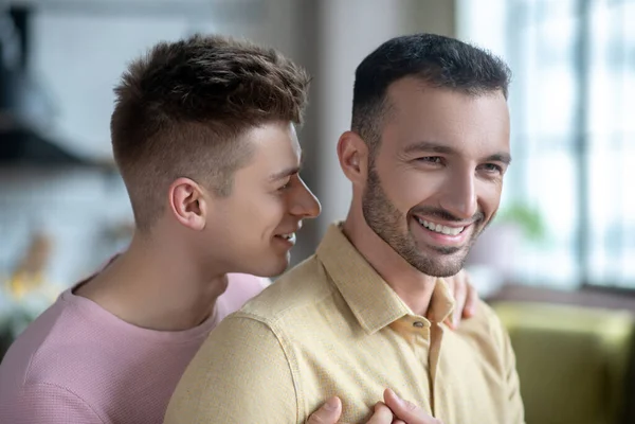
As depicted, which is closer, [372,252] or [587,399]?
[372,252]

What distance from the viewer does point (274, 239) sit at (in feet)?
4.71

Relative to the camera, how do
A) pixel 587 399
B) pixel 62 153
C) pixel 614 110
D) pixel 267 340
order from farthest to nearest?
pixel 62 153
pixel 614 110
pixel 587 399
pixel 267 340

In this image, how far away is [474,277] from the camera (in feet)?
14.3

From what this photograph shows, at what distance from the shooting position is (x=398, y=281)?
1256 mm

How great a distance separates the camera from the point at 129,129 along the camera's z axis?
1461mm

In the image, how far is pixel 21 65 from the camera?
6070 millimetres

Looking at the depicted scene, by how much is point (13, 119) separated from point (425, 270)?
216 inches

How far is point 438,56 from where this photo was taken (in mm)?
1152

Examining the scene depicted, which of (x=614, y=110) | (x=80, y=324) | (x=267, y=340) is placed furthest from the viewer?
(x=614, y=110)

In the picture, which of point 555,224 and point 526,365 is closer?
point 526,365

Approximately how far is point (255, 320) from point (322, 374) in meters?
0.12

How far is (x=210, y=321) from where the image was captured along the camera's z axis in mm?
1508

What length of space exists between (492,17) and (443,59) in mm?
4323

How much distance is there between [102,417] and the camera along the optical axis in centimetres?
126

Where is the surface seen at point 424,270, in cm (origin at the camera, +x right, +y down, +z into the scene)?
(16, 9, 117)

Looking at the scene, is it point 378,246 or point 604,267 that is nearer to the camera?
point 378,246

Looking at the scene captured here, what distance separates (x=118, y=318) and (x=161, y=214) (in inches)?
7.8

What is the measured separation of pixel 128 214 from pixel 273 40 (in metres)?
1.86

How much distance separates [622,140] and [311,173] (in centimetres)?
268

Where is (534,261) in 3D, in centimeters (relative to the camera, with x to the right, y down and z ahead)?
(133, 30, 486)

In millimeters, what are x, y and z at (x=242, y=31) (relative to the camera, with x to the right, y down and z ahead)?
(-620, -1499, 6617)

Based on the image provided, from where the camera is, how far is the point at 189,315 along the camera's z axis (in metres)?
1.47
